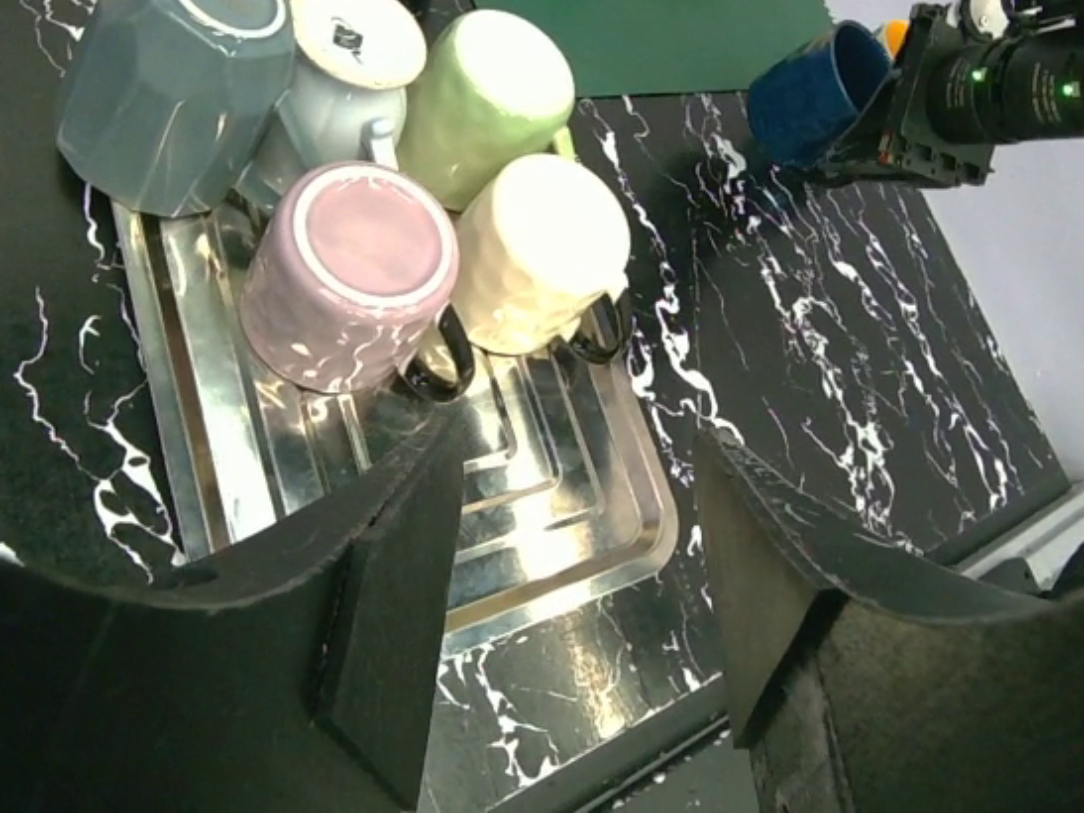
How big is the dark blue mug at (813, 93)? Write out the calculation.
Actual size ≈ 11.6 cm
Endpoints: (761, 146), (873, 34)
Apparent size = √((873 - 761)² + (146 - 34)²) = 158 px
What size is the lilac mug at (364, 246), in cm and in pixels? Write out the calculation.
Actual size ≈ 11.4 cm
Endpoints: (352, 392), (371, 163)
Apparent size = √((371 - 352)² + (392 - 163)²) = 230 px
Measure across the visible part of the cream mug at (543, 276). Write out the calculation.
Actual size ≈ 10.9 cm
Endpoints: (540, 349), (550, 155)
Apparent size = √((550 - 540)² + (349 - 155)²) = 194 px
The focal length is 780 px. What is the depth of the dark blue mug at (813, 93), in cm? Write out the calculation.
Distance = focal length · actual size / apparent size = 780 · 11.6 / 158 = 57.3 cm
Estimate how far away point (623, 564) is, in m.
0.433
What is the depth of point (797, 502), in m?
0.104
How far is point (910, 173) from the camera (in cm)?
47.8
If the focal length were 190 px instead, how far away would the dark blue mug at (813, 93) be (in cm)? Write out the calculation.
Distance = focal length · actual size / apparent size = 190 · 11.6 / 158 = 13.9 cm
